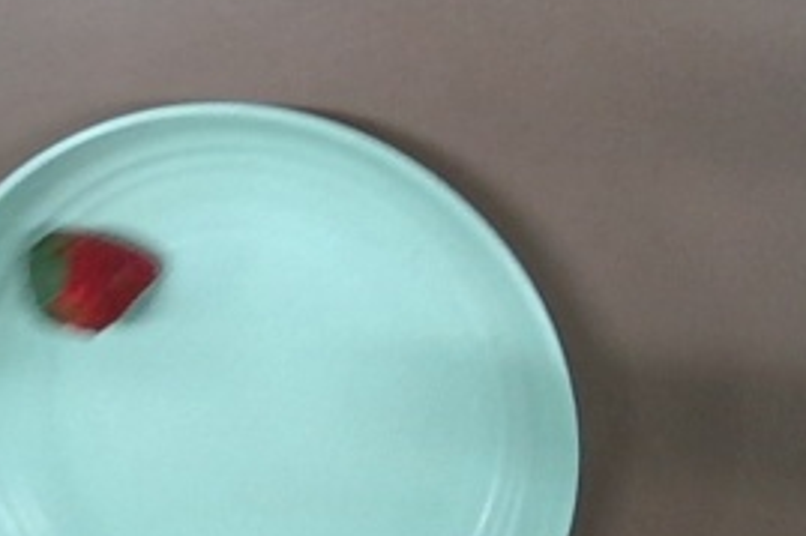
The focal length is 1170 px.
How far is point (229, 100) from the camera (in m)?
0.341
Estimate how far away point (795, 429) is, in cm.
32.8
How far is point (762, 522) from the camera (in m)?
0.335
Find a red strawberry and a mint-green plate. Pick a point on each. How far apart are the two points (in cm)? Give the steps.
Red strawberry: at (88, 276), depth: about 32.9 cm
Mint-green plate: at (253, 516), depth: about 36.0 cm
Offset in the image plane: about 8.9 cm
Depth offset = 36.0 - 32.9 = 3.1 cm
Total distance = sqrt(offset in the image plane^2 + depth offset^2) = sqrt(8.9^2 + 3.1^2) = 9.4 cm
